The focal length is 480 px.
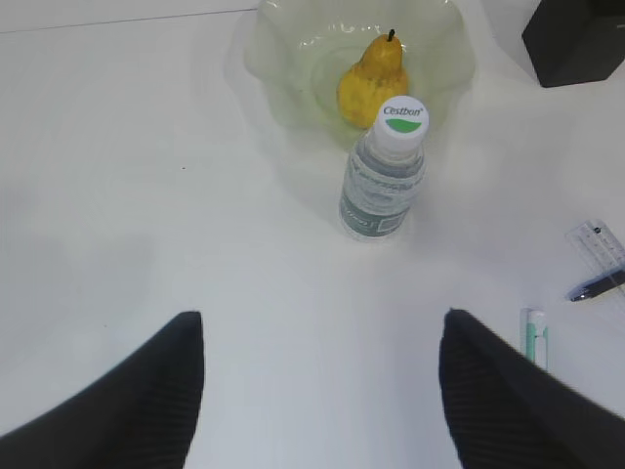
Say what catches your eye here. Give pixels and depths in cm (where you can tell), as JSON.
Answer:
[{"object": "pear", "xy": [372, 83], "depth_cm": 43.4}, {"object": "water bottle", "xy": [383, 182]}]

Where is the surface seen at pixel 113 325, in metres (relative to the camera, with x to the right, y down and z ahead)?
(-0.174, 0.094, 0.422)

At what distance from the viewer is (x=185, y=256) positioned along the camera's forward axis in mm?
444

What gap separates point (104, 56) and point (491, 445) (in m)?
0.548

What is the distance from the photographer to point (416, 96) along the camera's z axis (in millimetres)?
497

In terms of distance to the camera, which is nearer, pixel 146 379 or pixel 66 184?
pixel 146 379

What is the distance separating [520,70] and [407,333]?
307 mm

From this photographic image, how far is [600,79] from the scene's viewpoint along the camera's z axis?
1.661 feet

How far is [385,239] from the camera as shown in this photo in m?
0.449

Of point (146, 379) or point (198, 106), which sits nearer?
point (146, 379)

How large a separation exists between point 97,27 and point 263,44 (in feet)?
0.666

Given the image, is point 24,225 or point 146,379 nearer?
point 146,379

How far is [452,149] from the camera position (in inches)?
18.99

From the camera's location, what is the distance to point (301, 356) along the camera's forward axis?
0.412m

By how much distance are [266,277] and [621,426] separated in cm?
37.7

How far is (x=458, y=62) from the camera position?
18.31 inches

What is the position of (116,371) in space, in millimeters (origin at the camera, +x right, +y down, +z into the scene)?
(-36, 28, 89)

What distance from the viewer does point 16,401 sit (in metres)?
0.402
